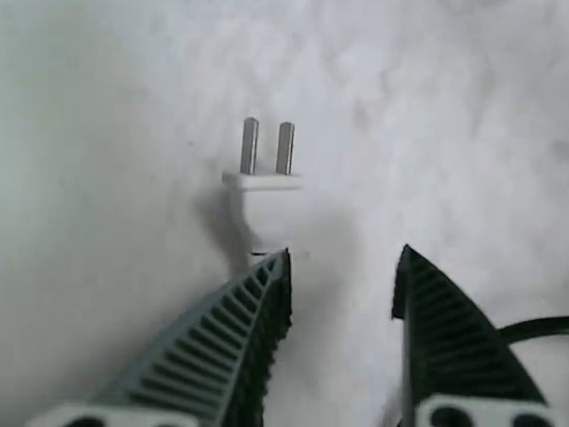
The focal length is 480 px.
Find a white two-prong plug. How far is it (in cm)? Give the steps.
Pixel: (265, 201)
Edges: (229, 193), (301, 182)
Span in the image = √((301 - 229)² + (193 - 182)²) = 73 px
Physical span ≈ 2.0 cm
Depth = focal length · physical span / span in the image = 480 · 2.0 / 73 = 13.2 cm
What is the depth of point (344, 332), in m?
0.130
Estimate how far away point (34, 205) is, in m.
0.136
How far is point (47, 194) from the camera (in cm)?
13.6
